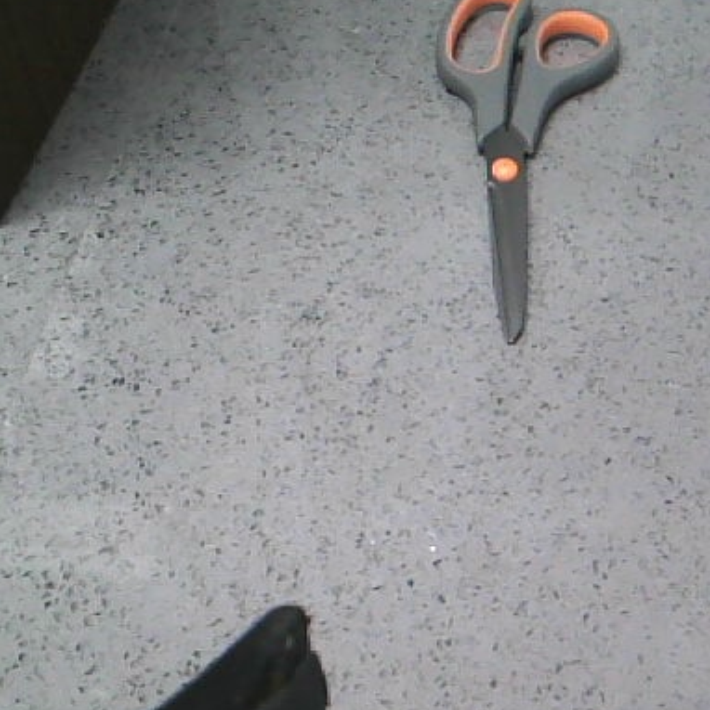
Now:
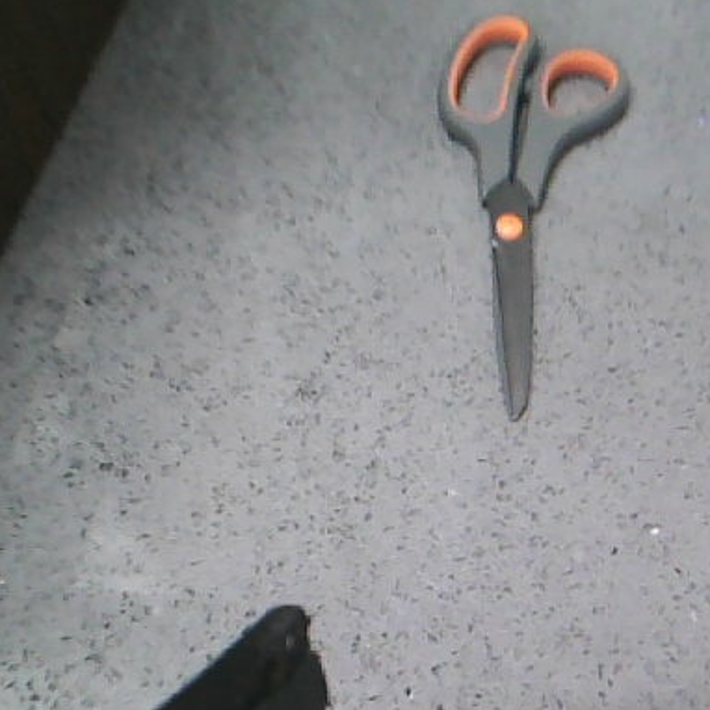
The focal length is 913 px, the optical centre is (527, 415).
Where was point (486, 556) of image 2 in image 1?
[484, 465]
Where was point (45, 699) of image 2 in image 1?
[60, 587]
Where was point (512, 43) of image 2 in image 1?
[506, 5]
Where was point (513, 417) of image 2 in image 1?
[510, 341]
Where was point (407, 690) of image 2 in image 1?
[409, 584]
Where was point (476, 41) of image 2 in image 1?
[472, 3]
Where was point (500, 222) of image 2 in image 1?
[496, 165]
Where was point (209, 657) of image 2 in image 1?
[217, 552]
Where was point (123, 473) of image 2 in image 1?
[135, 387]
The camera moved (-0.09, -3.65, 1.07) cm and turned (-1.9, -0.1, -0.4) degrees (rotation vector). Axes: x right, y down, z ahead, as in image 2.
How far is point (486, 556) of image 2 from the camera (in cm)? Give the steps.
Match in image 1: (484, 465)
Lens distortion: small
Without the rotation = (484, 465) rotated by (1.9, 0.1, 0.4) degrees = (485, 434)
Parallax in y = 434 - 556 = -122 px
Pixels from centre = 434 - 415 = 19 px
Depth = (focal length * move down - pixels from centre * move ahead) / parallax = (913 * (-3.65) - 19 * 1.07) / (-122) = (-3332.45 - 20.33) / (-122) = -3352.78 / (-122) = 27.5 cm
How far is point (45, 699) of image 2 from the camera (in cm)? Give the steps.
Match in image 1: (60, 587)
Lens distortion: small
Without the rotation = (60, 587) rotated by (1.9, 0.1, 0.4) degrees = (64, 552)
Parallax in y = 552 - 699 = -147 px
Pixels from centre = 552 - 415 = 137 px
Depth = (focal length * move down - pixels from centre * move ahead) / parallax = (913 * (-3.65) - 137 * 1.07) / (-147) = (-3332.45 - 146.59) / (-147) = -3479.04 / (-147) = 23.7 cm
